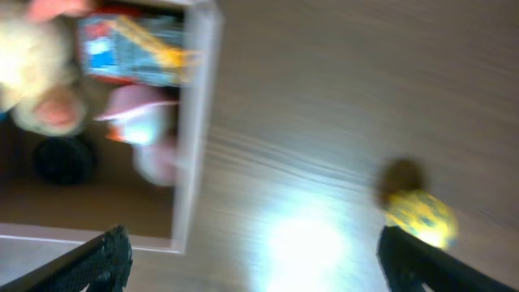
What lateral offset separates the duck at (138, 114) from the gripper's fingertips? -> left by 0.102 m
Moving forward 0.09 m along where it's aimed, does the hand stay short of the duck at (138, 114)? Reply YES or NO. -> YES
